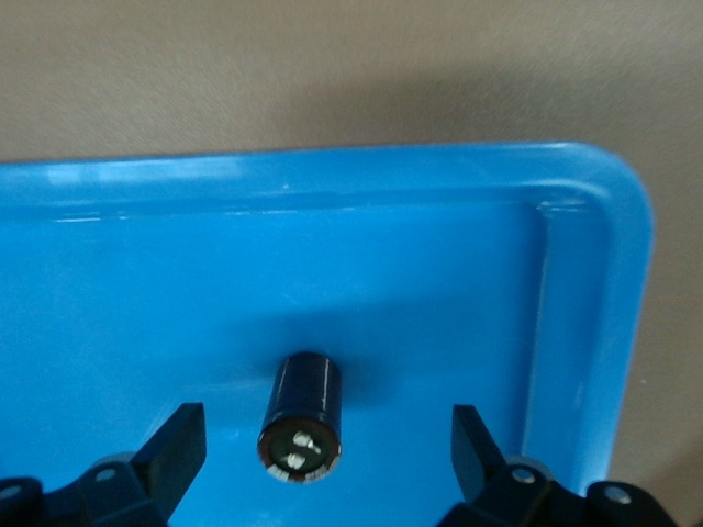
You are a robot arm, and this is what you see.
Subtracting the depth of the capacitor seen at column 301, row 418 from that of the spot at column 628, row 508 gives -5.6 centimetres.
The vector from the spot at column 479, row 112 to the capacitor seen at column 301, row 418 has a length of 13.0 centimetres.
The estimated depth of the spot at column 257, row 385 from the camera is 19.5 centimetres.
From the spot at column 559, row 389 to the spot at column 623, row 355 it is 3.1 centimetres.
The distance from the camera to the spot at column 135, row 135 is 16.1 centimetres.
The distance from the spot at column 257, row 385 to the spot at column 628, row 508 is 14.7 centimetres.
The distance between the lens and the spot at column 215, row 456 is 20.8 centimetres.
